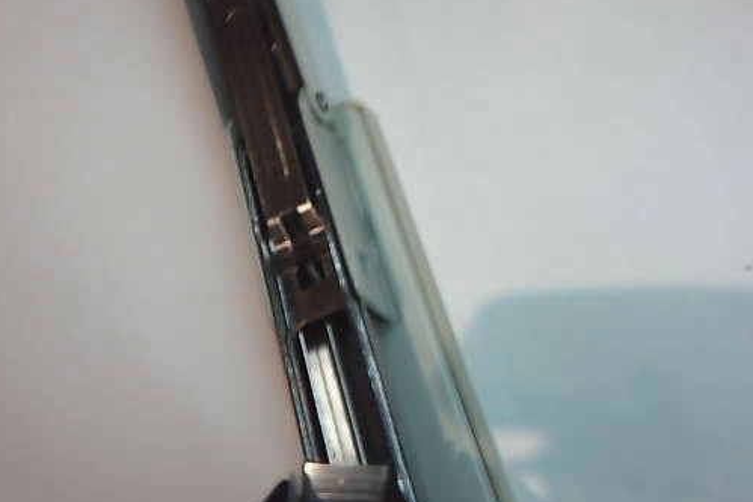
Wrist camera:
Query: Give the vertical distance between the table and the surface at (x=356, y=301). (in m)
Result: 0.026 m
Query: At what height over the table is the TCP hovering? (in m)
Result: 0.047 m
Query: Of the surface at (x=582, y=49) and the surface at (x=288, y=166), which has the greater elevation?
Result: the surface at (x=288, y=166)
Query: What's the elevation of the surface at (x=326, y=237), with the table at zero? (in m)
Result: 0.026 m
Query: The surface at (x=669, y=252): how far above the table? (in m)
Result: 0.000 m
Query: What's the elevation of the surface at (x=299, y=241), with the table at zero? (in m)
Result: 0.026 m
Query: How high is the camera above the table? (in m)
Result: 0.143 m
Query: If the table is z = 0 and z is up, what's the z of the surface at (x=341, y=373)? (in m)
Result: 0.027 m
